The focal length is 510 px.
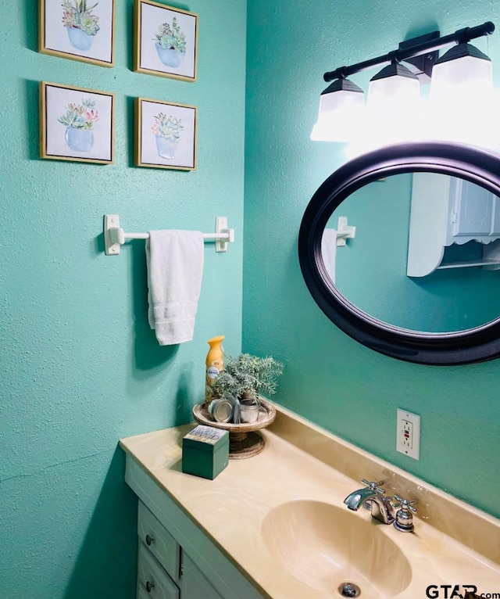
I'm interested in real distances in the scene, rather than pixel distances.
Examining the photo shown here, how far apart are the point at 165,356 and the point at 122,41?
3.22 feet

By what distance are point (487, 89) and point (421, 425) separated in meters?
0.77

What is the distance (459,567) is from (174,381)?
101cm

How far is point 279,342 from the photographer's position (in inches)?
67.7

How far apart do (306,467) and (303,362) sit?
12.5 inches

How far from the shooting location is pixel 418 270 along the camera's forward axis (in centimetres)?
122

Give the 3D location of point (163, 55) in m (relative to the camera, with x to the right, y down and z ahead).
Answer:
(-0.27, -0.75, 1.57)

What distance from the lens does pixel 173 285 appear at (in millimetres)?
1592

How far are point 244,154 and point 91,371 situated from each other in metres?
0.91

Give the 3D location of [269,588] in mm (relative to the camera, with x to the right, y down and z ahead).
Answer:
(39, 572, 1008)

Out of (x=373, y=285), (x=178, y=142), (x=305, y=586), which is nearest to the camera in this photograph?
(x=305, y=586)

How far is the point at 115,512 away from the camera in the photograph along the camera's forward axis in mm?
1677

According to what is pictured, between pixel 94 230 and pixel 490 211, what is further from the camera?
pixel 94 230

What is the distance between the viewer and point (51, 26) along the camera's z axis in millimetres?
1376

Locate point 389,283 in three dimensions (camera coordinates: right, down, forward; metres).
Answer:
(0.36, -0.04, 1.30)

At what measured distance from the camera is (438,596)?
1006 mm

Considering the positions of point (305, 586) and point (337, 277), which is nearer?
point (305, 586)

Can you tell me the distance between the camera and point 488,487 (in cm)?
113

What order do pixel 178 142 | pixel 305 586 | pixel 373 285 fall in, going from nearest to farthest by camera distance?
1. pixel 305 586
2. pixel 373 285
3. pixel 178 142

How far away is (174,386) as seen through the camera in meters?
1.74

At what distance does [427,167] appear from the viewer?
1.16 metres

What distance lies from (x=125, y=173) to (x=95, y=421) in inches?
30.6
